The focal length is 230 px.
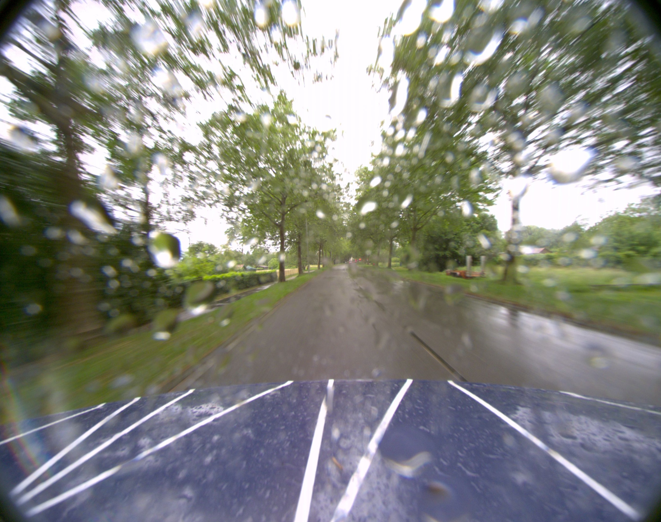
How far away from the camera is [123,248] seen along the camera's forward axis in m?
11.2

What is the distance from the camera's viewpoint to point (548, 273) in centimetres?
1957

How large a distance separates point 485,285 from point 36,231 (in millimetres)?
16994

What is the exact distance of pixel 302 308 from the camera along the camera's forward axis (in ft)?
28.6

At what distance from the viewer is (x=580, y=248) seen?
35160 mm

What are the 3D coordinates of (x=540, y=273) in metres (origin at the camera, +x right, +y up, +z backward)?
(17.91, -0.85, -19.89)

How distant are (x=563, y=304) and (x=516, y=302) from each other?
3.60ft

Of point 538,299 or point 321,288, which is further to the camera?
point 321,288

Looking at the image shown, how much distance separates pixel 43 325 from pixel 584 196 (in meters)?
24.5

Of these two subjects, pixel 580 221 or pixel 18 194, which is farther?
pixel 580 221

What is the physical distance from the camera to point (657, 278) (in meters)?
14.2

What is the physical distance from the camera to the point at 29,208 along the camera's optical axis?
5.73 meters

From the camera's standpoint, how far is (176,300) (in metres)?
16.3

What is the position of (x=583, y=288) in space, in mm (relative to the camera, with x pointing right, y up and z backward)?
(15291, -1503, -14110)

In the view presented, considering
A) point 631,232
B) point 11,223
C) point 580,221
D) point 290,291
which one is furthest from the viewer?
point 580,221

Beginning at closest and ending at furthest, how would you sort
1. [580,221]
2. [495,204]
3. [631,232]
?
[495,204]
[631,232]
[580,221]

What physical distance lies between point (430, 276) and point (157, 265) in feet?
57.2

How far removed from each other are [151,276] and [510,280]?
63.4ft

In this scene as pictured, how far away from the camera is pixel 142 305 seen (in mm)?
11499

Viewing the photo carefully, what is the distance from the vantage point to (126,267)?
483 inches

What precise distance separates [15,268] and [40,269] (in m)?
0.70

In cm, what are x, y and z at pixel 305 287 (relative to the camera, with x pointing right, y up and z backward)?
(-174, -163, -1569)

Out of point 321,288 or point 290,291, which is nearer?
point 290,291
